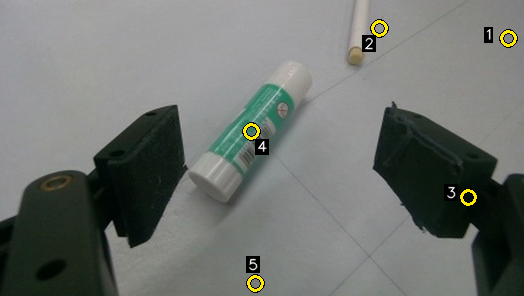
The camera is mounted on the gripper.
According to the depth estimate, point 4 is fourteen centimetres from the camera.
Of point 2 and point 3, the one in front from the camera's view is point 3.
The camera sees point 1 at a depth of twenty-two centimetres.
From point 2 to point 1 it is eleven centimetres.
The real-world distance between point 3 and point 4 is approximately ten centimetres.
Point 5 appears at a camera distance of thirteen centimetres.
